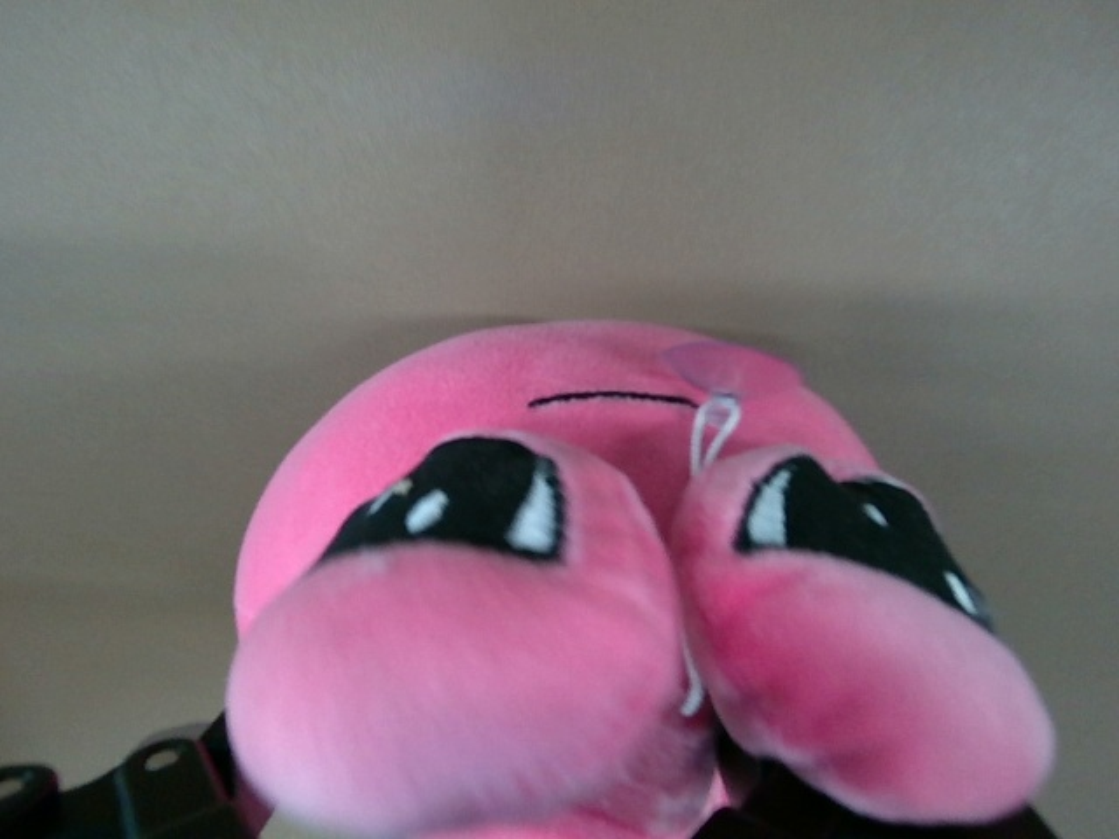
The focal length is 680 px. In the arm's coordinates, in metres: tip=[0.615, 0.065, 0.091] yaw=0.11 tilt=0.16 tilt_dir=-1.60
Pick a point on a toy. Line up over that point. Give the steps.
Toy: at (565, 549)
Spot straight below the gripper: (537, 518)
Error right in the picture ≈ 0.012 m
Error up in the picture ≈ 0.056 m (as if seen from straight overhead; perspective puts the point's pixel below the landing spot)
Picture right, in the arm's axes = (cos(yaw), sin(yaw)) = (cos(0.11), sin(0.11)) = (0.994, 0.110)
Picture up, in the arm's axes = (-sin(yaw), cos(yaw)) = (-0.110, 0.994)
Move = error right × picture right + error up × picture up = 0.012 × (0.994, 0.110) + 0.056 × (-0.110, 0.994) = (0.006, 0.057) m
Goal = tip + move = (0.615, 0.065) + (0.006, 0.057) = (0.621, 0.122) m
Length of the move = √(0.006² + 0.057²) = 0.057 m
Already lined up (within 0.02 m)? 0.057 ≥ 0.02, so no
